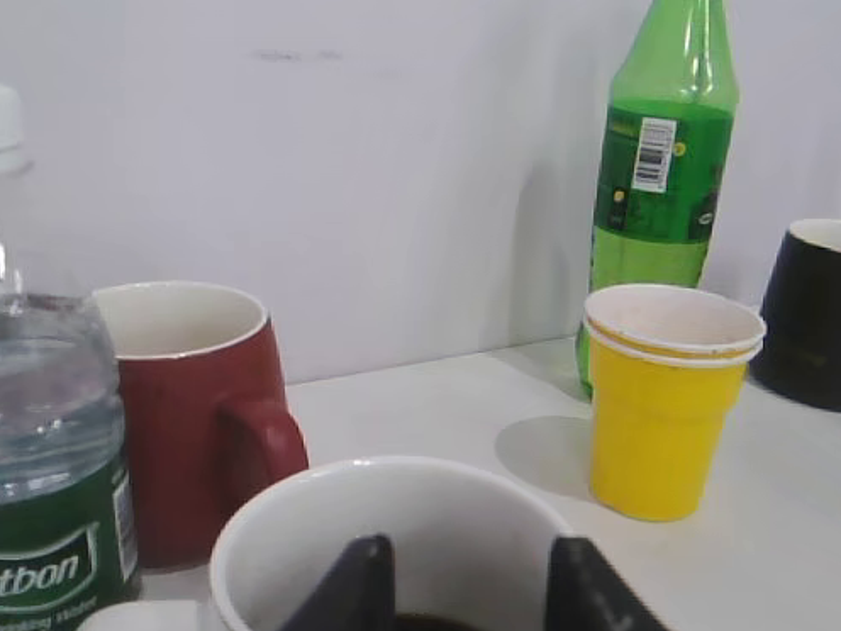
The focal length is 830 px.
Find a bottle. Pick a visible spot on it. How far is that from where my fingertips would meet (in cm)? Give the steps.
Where the fingertips would meet: at (467, 591), depth: about 12.0 cm
Bottle: at (675, 83), depth: about 38.4 cm
Ahead = object depth - fingertip depth = 38.4 - 12.0 = 26.4 cm
Right of the fingertips: about 10.0 cm
Down from the fingertips: about -16.3 cm
Total distance = sqrt(ahead^2 + right^2 + down^2) = sqrt(26.4^2 + 10.0^2 + (-16.3)^2) = 32.6 cm
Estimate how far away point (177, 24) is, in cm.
35.4
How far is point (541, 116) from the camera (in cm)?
45.9
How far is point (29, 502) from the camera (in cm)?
20.9
